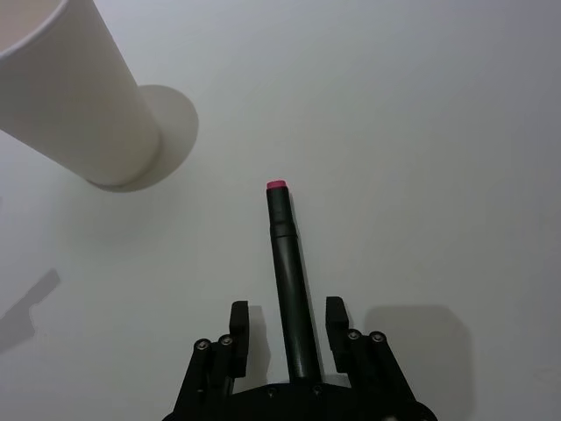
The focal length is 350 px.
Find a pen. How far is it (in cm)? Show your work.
Location: (289, 273)
Opposite edges: (276, 285), (307, 280)
Size in the image = √((307 − 276)² + (285 − 280)²) = 31 px
Physical size ≈ 1.8 cm
Depth = focal length × physical size / size in the image = 350 × 1.8 / 31 = 20.3 cm
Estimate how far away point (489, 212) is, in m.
0.211
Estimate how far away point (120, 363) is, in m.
0.196
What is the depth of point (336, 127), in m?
0.245
